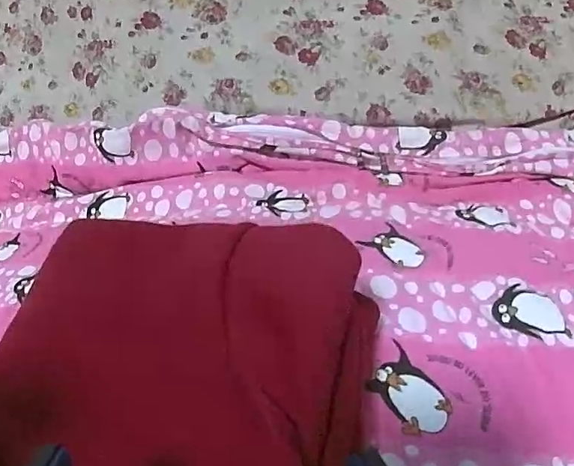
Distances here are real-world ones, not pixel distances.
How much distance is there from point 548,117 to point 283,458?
432mm

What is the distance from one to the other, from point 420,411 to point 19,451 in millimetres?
192

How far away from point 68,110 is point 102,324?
1.307 feet

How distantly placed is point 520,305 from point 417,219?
5.05 inches

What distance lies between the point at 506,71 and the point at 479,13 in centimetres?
7.6

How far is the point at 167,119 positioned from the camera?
44.9 cm

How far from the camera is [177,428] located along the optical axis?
158 mm

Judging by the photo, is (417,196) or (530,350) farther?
(417,196)

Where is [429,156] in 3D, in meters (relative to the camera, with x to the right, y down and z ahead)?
(0.138, -0.077, 0.427)

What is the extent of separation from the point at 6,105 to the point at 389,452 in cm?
62.0

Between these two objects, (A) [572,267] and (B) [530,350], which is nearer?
(B) [530,350]

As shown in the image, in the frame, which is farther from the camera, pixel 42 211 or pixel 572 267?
pixel 42 211

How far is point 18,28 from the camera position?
0.520 meters

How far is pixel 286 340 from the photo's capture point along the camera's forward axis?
0.181m

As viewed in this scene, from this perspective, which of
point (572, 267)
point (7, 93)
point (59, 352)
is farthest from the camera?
point (7, 93)

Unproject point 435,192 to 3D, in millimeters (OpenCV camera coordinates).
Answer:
(142, -43, 423)

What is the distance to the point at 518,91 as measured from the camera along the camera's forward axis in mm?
421

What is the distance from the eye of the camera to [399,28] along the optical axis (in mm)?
454

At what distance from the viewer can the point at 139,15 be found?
48.6cm

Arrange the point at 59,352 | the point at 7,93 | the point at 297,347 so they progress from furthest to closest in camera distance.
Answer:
the point at 7,93 → the point at 59,352 → the point at 297,347

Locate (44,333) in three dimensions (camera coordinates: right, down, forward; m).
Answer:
(-0.126, 0.049, 0.211)

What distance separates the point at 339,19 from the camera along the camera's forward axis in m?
0.468

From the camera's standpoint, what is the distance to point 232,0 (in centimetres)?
48.4
